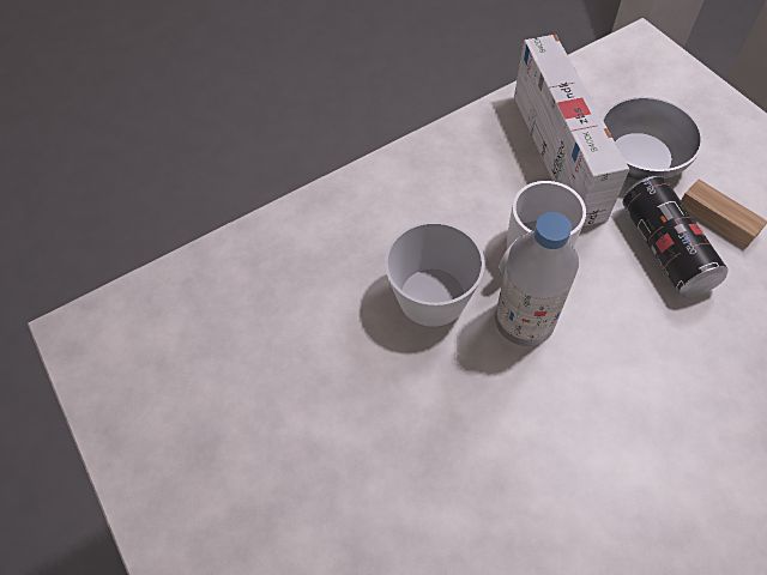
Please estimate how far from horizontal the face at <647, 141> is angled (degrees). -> About 1 deg
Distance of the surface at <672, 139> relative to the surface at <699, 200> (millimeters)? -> About 102 mm
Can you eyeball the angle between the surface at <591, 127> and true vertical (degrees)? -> About 90 deg
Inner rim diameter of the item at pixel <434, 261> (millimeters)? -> About 94 mm
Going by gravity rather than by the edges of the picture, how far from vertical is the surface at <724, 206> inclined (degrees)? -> About 90 deg
